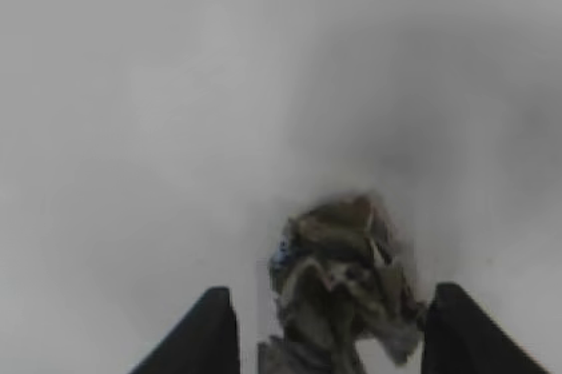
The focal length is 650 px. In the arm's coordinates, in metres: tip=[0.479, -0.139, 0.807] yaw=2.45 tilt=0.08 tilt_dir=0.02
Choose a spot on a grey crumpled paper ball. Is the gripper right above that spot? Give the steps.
Grey crumpled paper ball: at (331, 327)
Where the gripper would land: (327, 304)
Gap right in the image ≈ 0.001 m
Gap up in the image ≈ -0.001 m
Image right, in the arm's axes = (cos(yaw), sin(yaw)) = (cos(2.45), sin(2.45)) = (-0.770, 0.638)
Image up, in the arm's axes = (-sin(yaw), cos(yaw)) = (-0.638, -0.770)
Move = gap right × image right + gap up × image up = 0.001 × (-0.770, 0.638) + (-0.001) × (-0.638, -0.770) = (0.000, 0.001) m
Goal = tip + move = (0.479, -0.139) + (0.000, 0.001) = (0.479, -0.138) m
Distance to move = √(0.000² + 0.001²) = 0.001 m
Lined up (within 0.02 m)? 0.001 < 0.02, so yes
